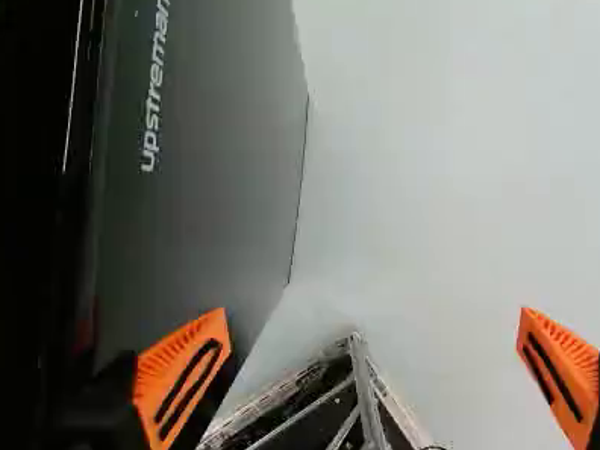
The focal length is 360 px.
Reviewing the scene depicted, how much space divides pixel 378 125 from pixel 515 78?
377 millimetres

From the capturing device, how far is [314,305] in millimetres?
896

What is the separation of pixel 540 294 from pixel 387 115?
0.616 m

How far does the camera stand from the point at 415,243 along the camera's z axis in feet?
2.868

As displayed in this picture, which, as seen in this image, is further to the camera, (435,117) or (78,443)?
(435,117)

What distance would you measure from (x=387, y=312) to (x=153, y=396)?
815mm

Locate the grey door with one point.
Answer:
[212, 87]

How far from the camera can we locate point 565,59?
2.731ft

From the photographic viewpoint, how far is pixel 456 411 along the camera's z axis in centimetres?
87.3

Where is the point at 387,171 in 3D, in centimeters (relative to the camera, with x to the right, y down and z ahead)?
(21.6, -13.1, 87.5)

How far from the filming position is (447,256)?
0.869 meters

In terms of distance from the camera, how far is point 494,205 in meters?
0.858

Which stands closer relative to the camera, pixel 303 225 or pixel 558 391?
pixel 558 391

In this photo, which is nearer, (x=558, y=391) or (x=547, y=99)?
(x=558, y=391)

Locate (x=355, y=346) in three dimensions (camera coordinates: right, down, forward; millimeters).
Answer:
(116, 254, 743)

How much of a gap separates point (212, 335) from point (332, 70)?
82.9 centimetres

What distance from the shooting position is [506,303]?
0.860 metres

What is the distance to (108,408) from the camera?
0.411 ft
